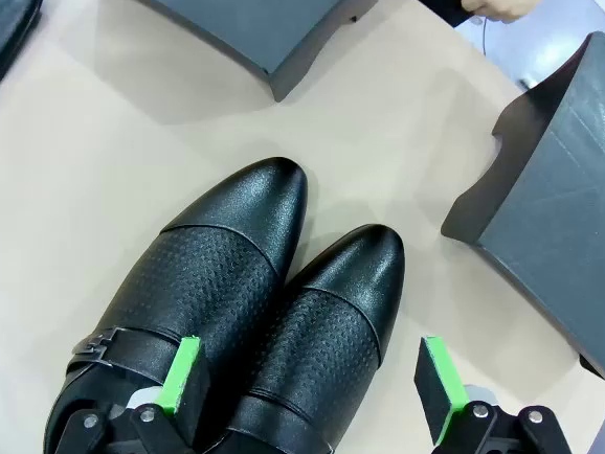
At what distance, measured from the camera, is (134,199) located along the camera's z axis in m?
0.251

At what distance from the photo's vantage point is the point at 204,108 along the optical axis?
0.888 ft

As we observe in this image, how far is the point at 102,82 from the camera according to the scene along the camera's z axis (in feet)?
0.858

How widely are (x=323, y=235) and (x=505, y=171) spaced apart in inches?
5.58

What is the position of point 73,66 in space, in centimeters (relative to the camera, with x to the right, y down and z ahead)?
(-19.3, -13.8, 26.0)

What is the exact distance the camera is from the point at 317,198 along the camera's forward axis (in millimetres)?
272

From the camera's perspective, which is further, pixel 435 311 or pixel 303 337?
pixel 435 311

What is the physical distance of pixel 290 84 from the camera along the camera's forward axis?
271 mm

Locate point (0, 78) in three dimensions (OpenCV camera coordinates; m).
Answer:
(-0.275, -0.138, 0.247)

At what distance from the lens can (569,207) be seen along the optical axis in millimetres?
223

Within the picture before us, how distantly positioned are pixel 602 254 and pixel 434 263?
0.454 feet

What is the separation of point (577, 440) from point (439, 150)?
338 millimetres

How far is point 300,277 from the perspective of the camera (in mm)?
225

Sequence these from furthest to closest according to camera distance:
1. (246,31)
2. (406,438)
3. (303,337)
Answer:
1. (406,438)
2. (246,31)
3. (303,337)

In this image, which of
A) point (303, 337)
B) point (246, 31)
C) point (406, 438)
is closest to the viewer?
point (303, 337)

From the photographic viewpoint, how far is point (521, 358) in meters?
0.278

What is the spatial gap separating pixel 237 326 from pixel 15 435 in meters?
0.222

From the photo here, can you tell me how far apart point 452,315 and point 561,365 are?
145 millimetres

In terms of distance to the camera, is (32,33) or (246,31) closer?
(246,31)

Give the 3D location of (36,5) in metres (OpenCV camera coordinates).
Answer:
(-0.243, -0.206, 0.241)

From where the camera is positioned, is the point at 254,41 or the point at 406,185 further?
the point at 406,185

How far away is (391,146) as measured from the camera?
289 mm

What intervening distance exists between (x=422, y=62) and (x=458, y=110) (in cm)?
5.5
